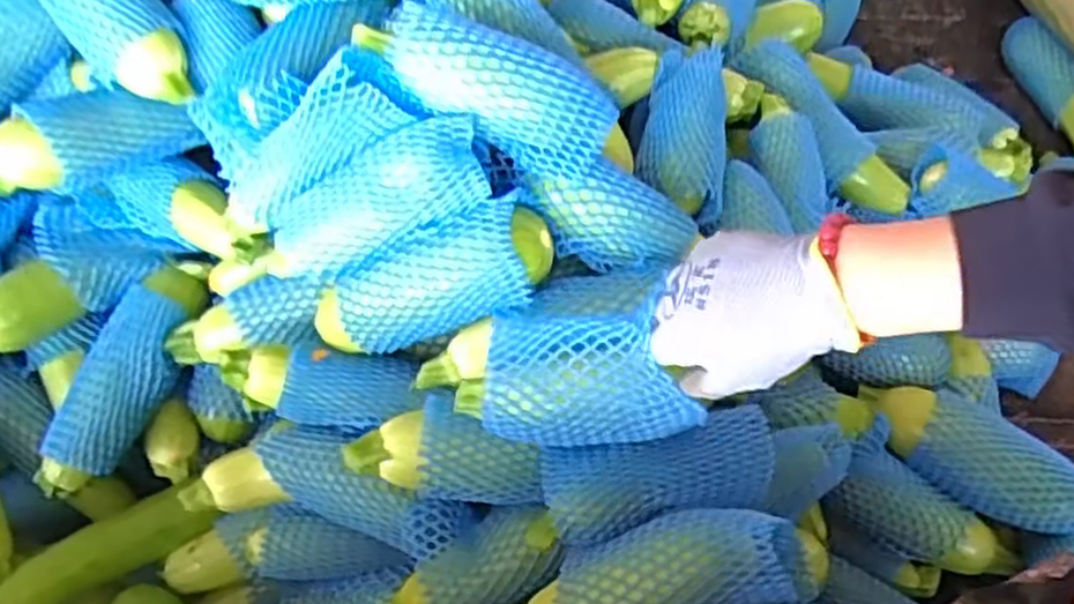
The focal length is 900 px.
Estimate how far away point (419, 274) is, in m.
0.645
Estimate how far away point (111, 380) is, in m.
0.766
